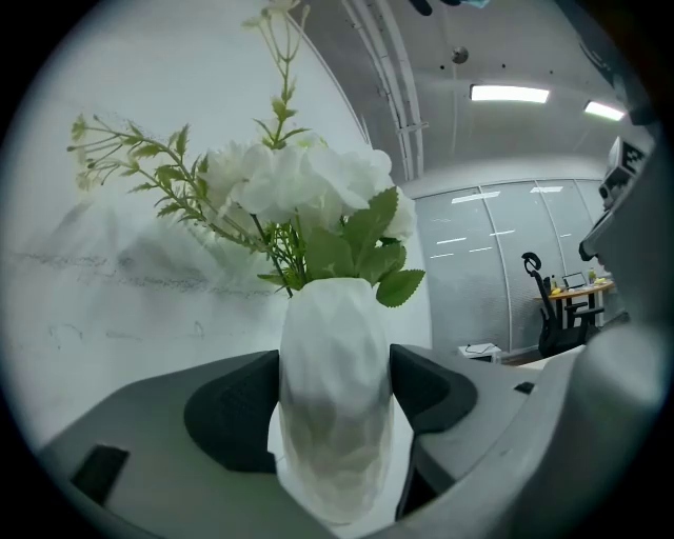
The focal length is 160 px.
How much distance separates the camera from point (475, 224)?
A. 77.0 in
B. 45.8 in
A. 77.0 in
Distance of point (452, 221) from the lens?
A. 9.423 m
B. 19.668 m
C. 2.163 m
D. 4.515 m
C. 2.163 m
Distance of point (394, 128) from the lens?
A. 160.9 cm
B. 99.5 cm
A. 160.9 cm
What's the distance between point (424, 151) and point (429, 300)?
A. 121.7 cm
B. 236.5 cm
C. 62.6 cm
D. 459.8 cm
B. 236.5 cm
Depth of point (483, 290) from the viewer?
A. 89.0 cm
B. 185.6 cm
B. 185.6 cm
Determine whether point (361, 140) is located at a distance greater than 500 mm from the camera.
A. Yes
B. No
A. Yes
